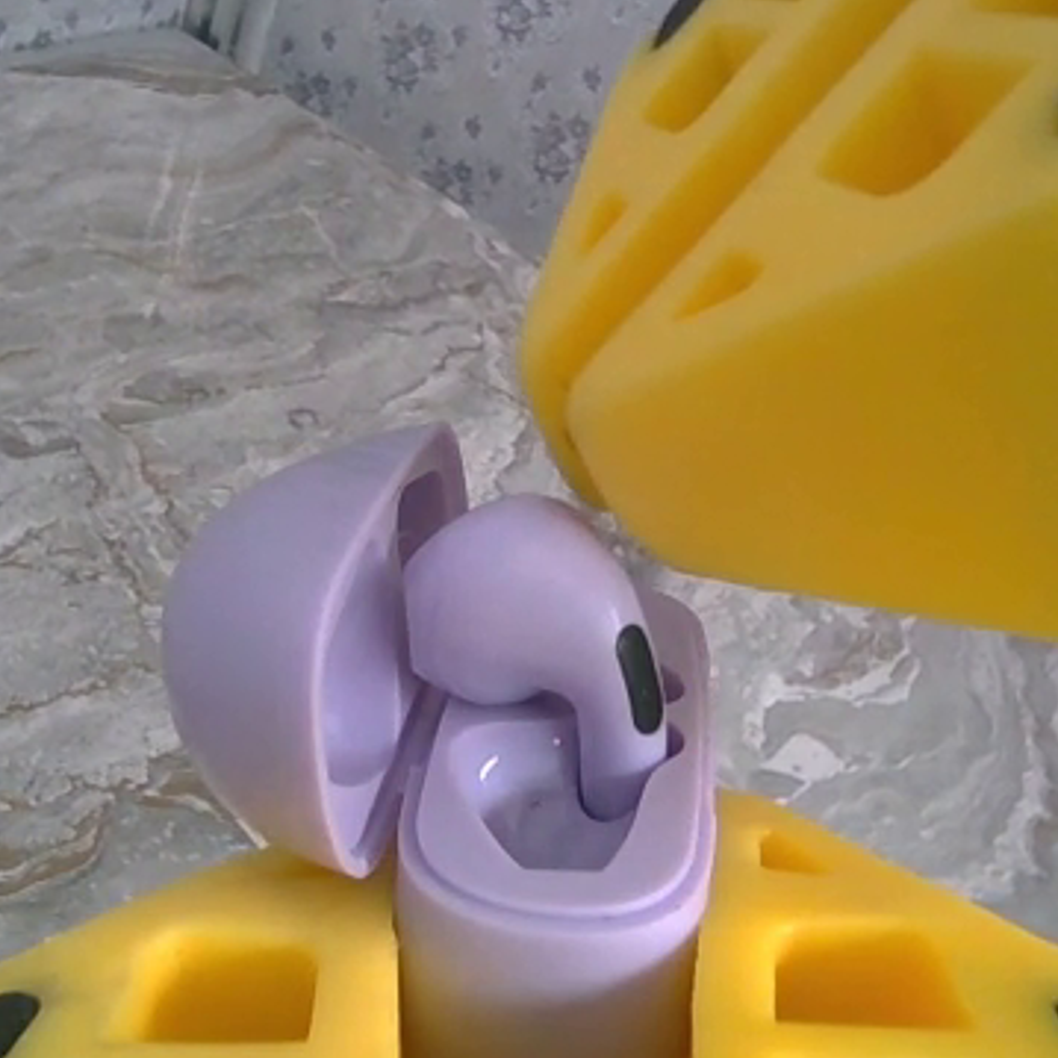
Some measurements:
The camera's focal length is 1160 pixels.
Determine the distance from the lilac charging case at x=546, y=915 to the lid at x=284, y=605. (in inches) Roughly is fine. 1 inch
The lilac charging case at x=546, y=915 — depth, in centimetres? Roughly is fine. 7 centimetres
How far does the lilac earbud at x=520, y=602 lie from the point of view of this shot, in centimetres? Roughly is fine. 8 centimetres
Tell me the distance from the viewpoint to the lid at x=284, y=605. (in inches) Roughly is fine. 3 inches
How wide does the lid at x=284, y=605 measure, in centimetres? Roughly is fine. 2 centimetres
